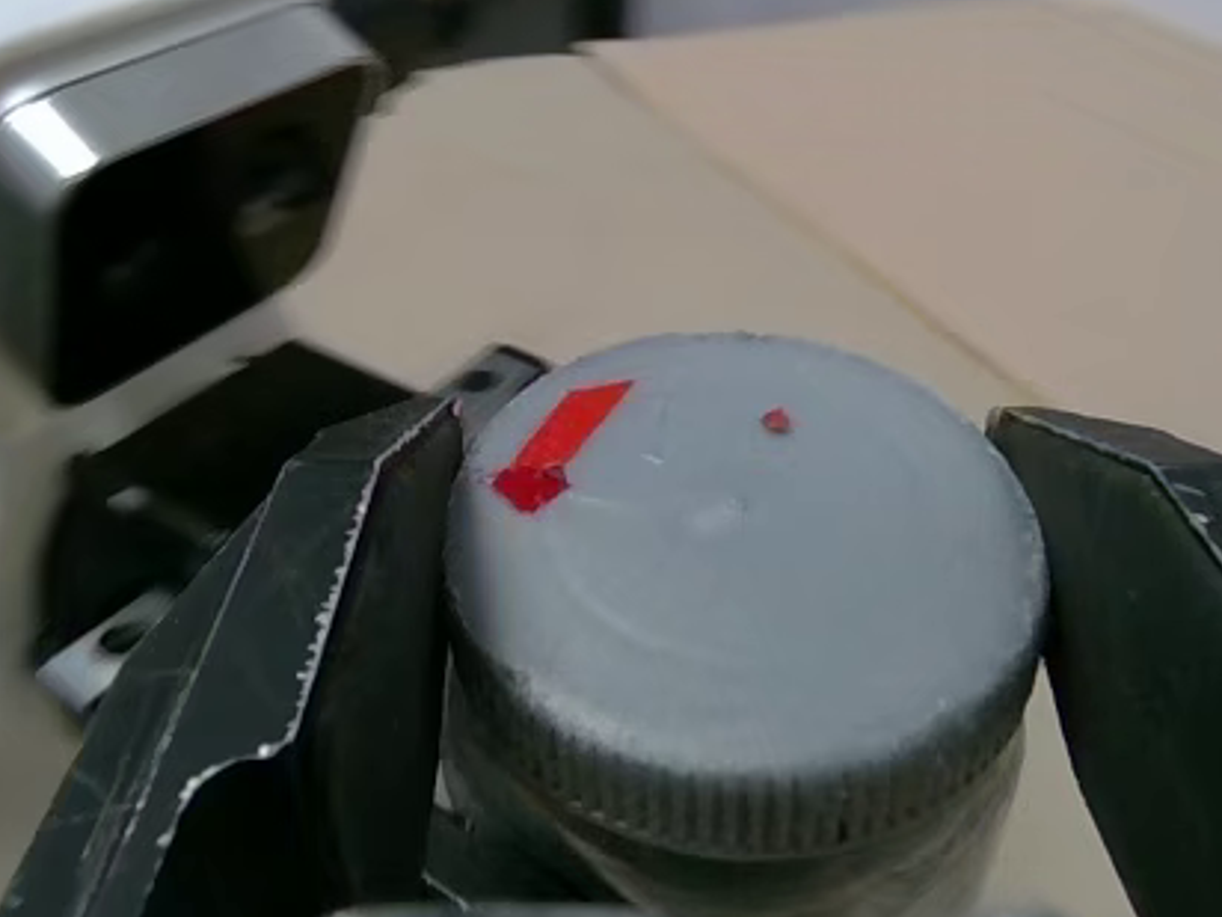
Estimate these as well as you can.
true width of the grey lid = 0.044 m
the grey lid range from camera = 0.088 m
